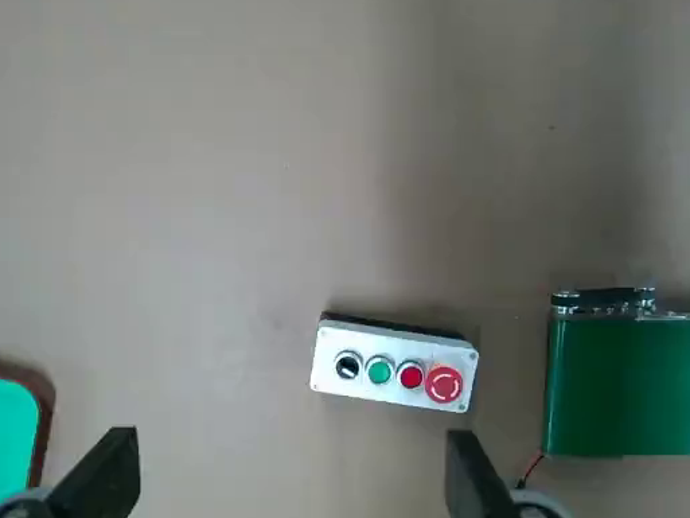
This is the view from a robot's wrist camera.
### Let me know the depth of the spot at pixel (441,229).
A) 2.069 metres B) 0.596 metres C) 1.367 metres D) 0.903 metres
B

### Range to the spot at pixel (303,12)?
A) 1.170 metres B) 0.560 metres
B

### Estimate the distance between the camera and the spot at pixel (135,396).
A) 0.421 metres B) 0.614 metres C) 0.895 metres D) 1.306 metres
B

### Does the spot at pixel (132,186) fall at a range of less than 1 metre from the camera?
A) Yes B) No
A

